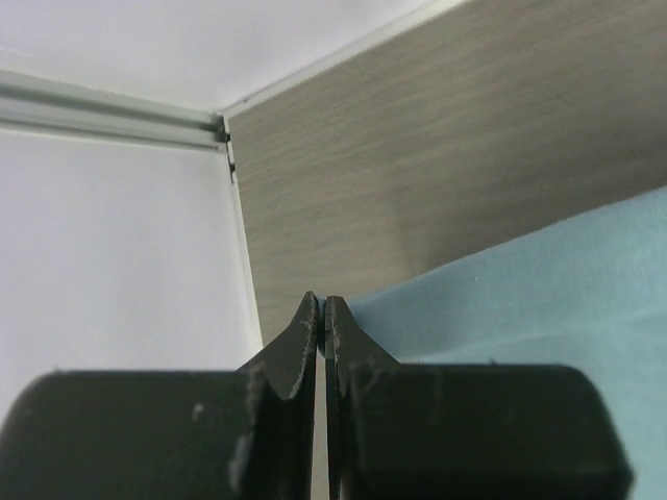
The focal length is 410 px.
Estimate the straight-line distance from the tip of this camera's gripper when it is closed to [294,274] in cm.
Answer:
18.6

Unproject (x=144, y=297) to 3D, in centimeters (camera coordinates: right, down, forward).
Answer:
(-16.0, 3.8, 34.2)

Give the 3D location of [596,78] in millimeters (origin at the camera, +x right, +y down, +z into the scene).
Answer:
(129, -85, 199)

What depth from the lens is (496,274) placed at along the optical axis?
174mm

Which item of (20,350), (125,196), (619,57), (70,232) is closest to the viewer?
(619,57)

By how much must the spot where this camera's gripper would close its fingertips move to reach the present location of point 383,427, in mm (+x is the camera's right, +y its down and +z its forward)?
(7, -4, -115)

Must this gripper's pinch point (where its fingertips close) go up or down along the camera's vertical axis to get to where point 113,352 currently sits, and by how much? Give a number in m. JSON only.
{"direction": "down", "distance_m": 0.061}

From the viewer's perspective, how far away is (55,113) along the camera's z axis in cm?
29.2

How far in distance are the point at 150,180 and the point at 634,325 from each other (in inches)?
14.10

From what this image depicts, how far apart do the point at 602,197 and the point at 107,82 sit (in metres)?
0.33

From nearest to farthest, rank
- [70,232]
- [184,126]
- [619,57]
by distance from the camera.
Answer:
1. [619,57]
2. [70,232]
3. [184,126]

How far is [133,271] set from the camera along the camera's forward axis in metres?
0.34

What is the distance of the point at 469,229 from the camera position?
0.801 feet

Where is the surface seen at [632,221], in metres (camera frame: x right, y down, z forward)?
(0.113, -0.012, 0.154)

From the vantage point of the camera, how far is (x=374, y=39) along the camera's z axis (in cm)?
27.2

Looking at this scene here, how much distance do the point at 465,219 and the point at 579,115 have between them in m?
0.08

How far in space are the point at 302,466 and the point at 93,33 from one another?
0.905 ft

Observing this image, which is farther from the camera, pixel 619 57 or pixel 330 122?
pixel 330 122

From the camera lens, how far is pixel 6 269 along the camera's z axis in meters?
0.27

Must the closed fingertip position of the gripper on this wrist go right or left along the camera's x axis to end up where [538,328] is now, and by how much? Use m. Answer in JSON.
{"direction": "right", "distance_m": 0.095}

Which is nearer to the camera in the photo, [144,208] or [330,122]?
[330,122]

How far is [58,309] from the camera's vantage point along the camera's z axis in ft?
0.96

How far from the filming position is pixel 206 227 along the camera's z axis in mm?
397

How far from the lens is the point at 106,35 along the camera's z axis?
0.24 m

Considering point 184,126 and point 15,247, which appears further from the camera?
point 184,126

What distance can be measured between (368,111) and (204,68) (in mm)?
129

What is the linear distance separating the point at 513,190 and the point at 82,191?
30.8cm
